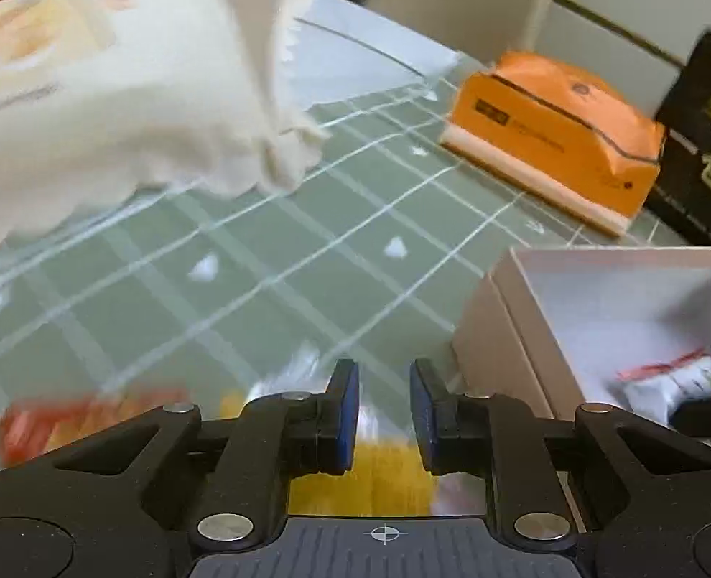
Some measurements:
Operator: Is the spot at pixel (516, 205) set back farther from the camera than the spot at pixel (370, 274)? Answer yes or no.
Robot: yes
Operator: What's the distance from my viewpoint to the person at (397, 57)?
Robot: I can't tell, because I don't see any person.
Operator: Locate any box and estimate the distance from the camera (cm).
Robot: (619, 271), 24.5 cm
